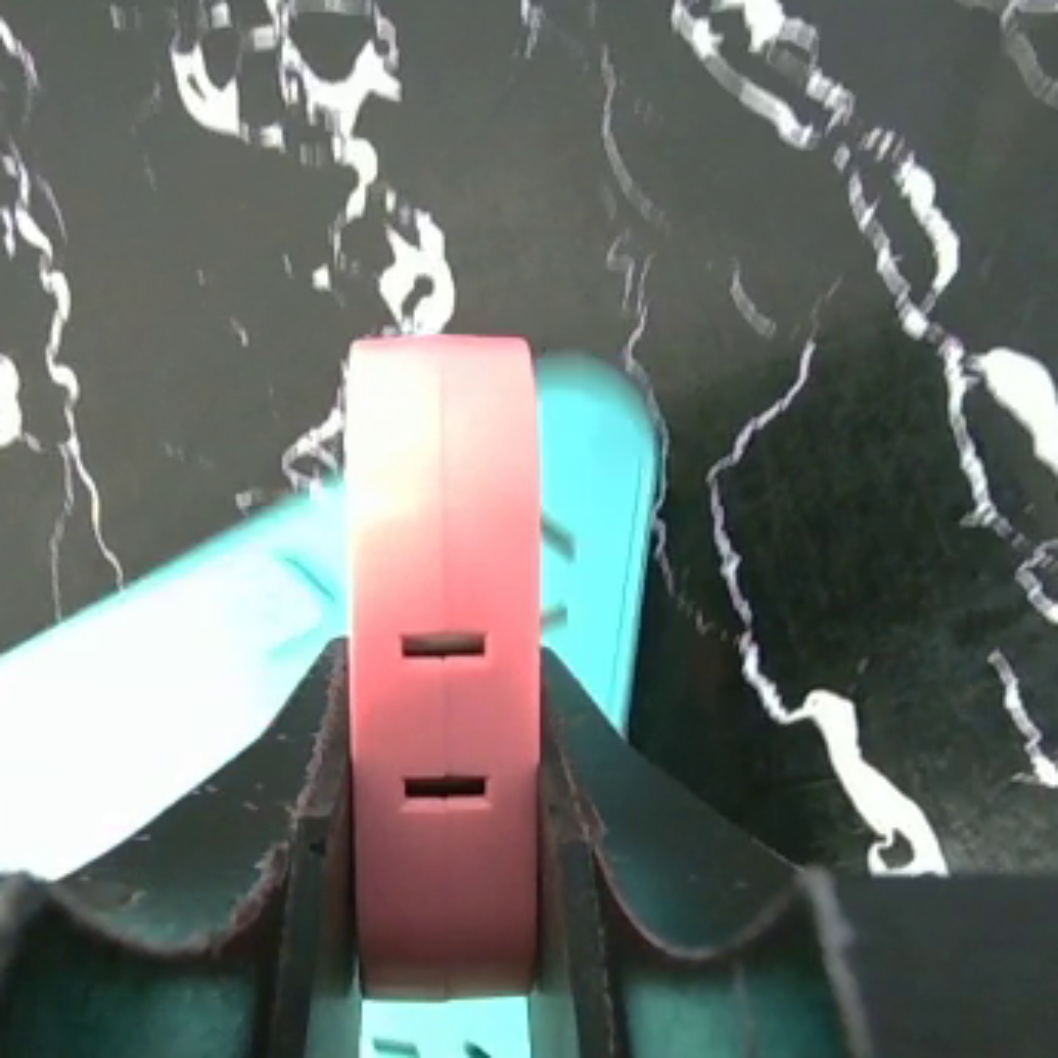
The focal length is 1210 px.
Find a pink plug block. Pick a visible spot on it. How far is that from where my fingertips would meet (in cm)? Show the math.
Where the fingertips would meet: at (442, 676), depth ~ 14.9 cm
Pink plug block: at (440, 443), depth ~ 10.1 cm
Forward = object depth - fingertip depth = 10.1 - 14.9 = -4.8 cm
Right of the fingertips ~ 0.0 cm
Down from the fingertips ~ -2.6 cm
Total distance = sqrt(forward**2 + right**2 + down**2) = sqrt((-4.8)**2 + 0.0**2 + (-2.6)**2) = 5.5 cm
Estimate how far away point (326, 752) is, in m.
0.108
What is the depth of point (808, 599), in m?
0.231
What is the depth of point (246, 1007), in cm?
6.8
